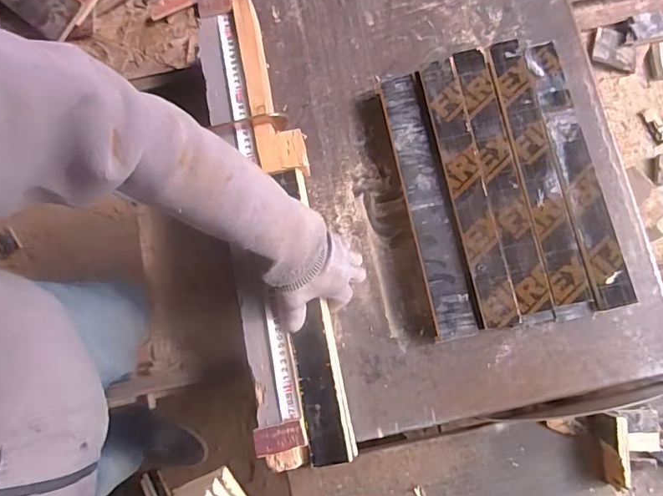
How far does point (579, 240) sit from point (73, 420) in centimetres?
60.7

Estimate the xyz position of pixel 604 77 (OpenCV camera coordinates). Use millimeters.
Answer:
(458, -287, 773)

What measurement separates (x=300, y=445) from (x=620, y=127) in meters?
0.695

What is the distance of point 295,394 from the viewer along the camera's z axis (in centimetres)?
60.6

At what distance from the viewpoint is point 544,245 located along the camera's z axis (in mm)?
608

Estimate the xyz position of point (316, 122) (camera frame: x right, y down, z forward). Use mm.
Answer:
(-21, -190, 725)

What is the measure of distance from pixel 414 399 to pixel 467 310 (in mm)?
144

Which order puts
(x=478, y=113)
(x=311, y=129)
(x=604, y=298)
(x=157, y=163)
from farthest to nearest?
(x=311, y=129)
(x=478, y=113)
(x=604, y=298)
(x=157, y=163)

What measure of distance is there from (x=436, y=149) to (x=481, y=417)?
36.8cm

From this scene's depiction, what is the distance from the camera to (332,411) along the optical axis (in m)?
0.596

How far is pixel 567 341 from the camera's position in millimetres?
636

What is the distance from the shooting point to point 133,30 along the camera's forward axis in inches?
60.86

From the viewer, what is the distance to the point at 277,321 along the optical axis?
61.9 cm

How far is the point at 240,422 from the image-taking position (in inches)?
53.75

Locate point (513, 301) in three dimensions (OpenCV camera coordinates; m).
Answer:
(0.233, 0.068, 0.601)

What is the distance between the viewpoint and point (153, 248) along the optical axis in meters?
0.803

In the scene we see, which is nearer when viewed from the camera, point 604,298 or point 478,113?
point 604,298

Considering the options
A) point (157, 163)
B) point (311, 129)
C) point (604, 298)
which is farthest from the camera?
point (311, 129)

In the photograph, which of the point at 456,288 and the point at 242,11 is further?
the point at 242,11

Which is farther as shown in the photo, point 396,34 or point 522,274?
point 396,34

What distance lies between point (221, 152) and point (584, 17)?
69.2 cm

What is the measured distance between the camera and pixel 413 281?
2.192ft

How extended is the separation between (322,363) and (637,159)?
600 millimetres
